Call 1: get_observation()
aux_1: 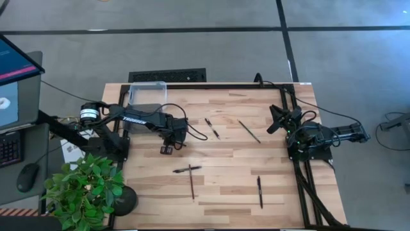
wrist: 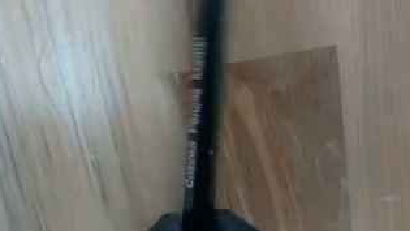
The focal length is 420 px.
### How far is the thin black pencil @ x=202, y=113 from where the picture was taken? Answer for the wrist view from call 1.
Approx. 0.102 m.

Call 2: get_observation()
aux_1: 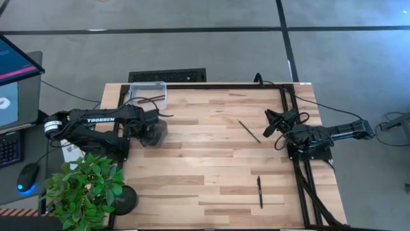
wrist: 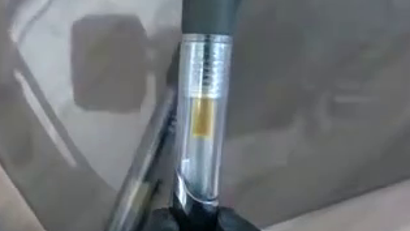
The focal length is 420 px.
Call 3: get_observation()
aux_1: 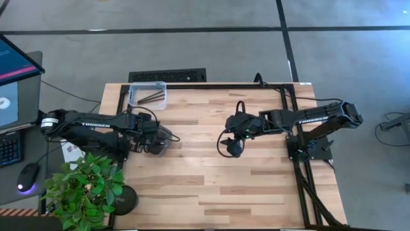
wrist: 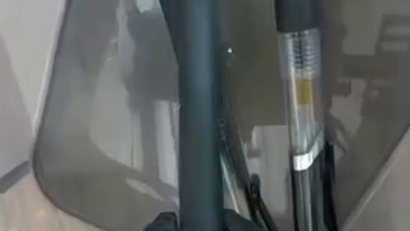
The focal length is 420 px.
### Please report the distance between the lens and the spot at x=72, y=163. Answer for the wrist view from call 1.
Approx. 0.102 m.

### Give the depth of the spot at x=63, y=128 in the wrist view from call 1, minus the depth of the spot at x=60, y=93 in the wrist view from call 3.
-0.060 m.

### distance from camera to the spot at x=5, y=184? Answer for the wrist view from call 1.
Approx. 0.101 m.

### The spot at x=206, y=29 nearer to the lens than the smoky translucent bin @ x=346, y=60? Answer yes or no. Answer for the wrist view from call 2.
Yes.

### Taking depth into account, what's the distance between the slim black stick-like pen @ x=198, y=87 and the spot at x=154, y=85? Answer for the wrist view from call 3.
Approx. 0.071 m.

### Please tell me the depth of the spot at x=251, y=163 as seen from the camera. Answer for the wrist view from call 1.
Approx. 0.107 m.

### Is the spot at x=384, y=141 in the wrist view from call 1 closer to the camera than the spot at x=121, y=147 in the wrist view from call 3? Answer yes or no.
Yes.

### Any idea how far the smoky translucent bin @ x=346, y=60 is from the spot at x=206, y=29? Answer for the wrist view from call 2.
Approx. 0.066 m.

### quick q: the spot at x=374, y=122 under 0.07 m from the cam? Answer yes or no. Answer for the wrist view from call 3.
No.

